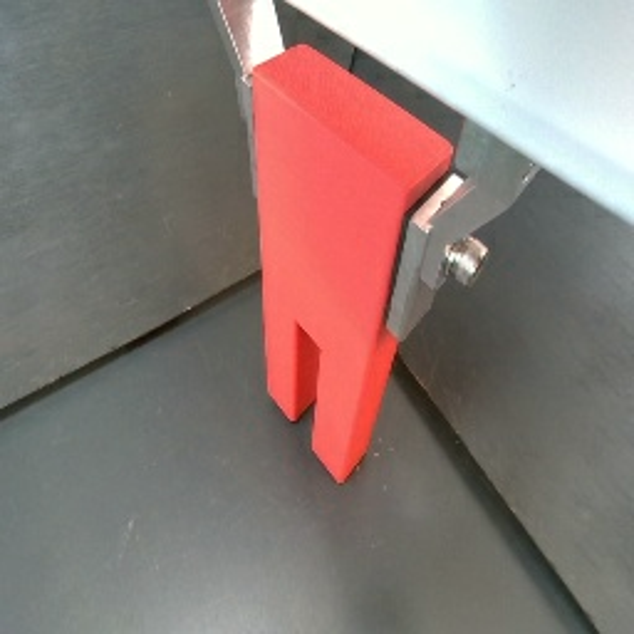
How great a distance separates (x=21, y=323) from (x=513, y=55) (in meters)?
0.27

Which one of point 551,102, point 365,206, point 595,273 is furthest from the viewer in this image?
point 595,273

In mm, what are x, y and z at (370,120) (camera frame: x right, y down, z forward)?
(18, -45, 117)

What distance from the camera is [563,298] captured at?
7.77 inches

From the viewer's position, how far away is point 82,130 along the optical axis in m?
0.24

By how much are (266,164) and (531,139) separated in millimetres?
94

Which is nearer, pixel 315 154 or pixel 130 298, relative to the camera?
pixel 315 154

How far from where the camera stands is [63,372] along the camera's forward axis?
0.25 metres

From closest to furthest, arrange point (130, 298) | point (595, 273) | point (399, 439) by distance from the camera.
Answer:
point (595, 273) → point (399, 439) → point (130, 298)

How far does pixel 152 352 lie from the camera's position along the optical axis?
0.27m

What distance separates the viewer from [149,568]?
0.20m

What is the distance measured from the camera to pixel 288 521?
20.9 cm

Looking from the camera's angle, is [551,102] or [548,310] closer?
[551,102]

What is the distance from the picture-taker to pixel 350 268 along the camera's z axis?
0.13 metres

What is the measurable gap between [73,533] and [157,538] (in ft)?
0.15

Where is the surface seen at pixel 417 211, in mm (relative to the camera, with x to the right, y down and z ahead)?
(30, -22, 107)

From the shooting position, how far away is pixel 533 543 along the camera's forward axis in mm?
202

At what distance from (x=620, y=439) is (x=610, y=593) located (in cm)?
5.1

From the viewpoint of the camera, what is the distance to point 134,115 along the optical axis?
25.3 cm

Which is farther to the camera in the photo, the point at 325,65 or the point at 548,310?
the point at 548,310

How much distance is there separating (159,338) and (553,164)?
253mm

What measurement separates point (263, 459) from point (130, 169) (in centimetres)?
16.6

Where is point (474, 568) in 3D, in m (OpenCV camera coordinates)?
(0.084, 0.095, 0.197)
